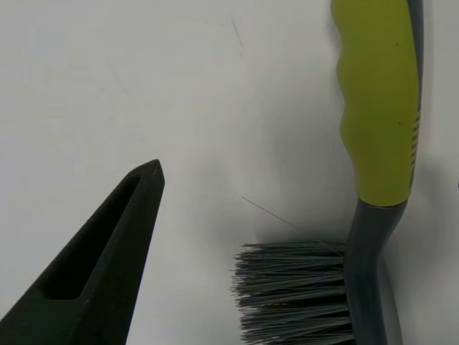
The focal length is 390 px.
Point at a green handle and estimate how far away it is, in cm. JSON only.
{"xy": [377, 73], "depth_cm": 12.7}
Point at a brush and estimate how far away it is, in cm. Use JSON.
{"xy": [320, 328], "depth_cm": 18.8}
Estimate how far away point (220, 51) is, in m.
0.168
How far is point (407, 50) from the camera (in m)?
0.124
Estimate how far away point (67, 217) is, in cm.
26.9
